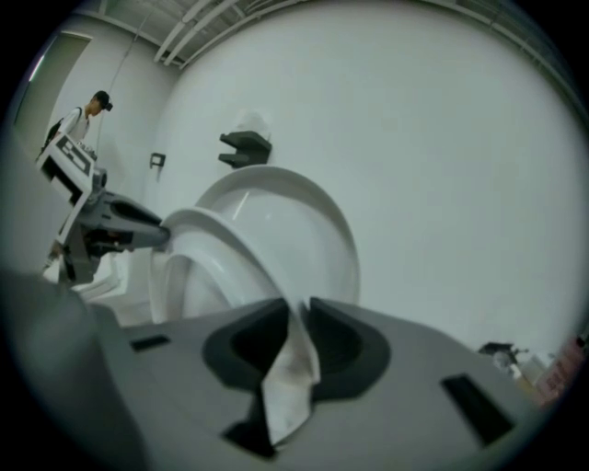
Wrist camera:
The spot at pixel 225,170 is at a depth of 0.496 m.
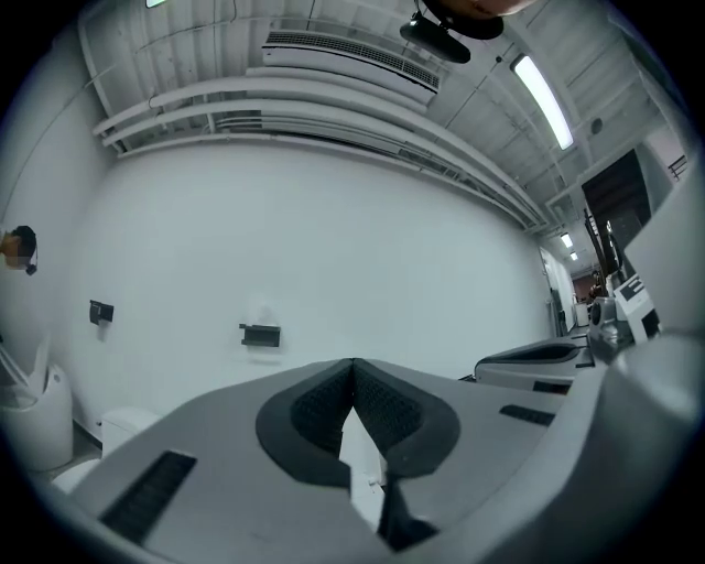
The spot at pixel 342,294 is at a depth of 0.880 m.
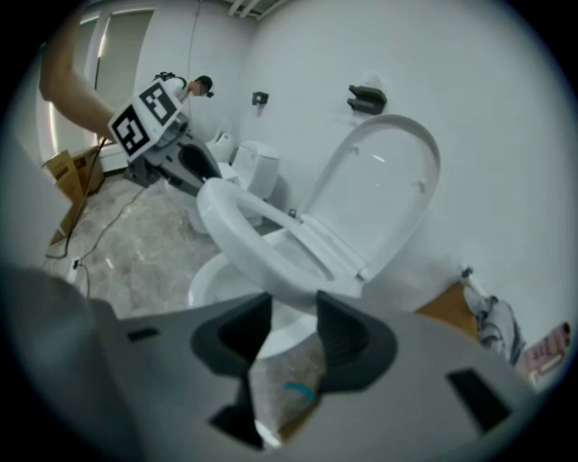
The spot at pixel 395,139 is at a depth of 0.335 m.
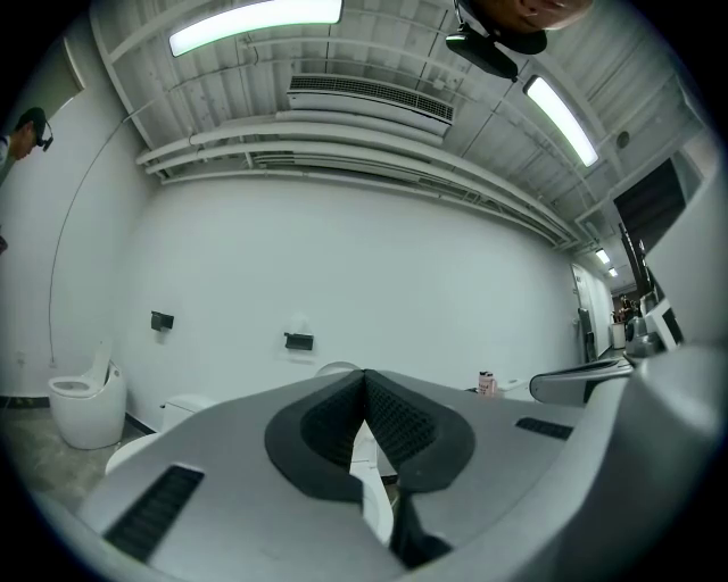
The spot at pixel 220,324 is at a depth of 0.961 m.
